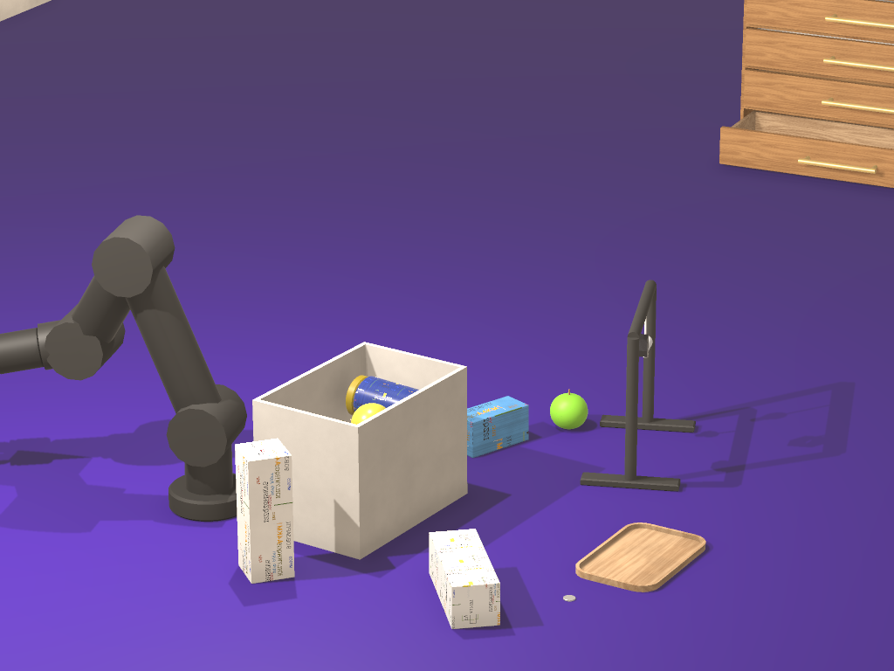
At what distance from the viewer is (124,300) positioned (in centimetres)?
470.1

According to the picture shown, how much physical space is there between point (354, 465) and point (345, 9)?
10.919ft

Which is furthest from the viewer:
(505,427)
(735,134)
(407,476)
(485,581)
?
(735,134)

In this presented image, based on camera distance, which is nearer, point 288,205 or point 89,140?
point 288,205

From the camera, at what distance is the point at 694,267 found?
19.189 feet

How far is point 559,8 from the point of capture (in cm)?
771.4

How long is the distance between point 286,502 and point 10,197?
1976 millimetres

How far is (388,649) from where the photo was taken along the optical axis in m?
4.319

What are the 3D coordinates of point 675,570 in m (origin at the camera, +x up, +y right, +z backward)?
(-0.357, 0.347, -4.548)

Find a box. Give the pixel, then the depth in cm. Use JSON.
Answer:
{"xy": [496, 425], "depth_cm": 498.5}

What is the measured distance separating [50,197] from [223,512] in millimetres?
1711

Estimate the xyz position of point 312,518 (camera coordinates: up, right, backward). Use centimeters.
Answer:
(-28.3, -20.9, -463.4)

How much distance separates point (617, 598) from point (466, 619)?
0.812 ft

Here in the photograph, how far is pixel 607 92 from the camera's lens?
6.993m

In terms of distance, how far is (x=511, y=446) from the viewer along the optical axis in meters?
5.020

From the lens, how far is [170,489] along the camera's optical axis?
477.0 centimetres

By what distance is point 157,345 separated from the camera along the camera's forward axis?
467.4 centimetres

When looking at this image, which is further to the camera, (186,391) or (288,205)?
(288,205)
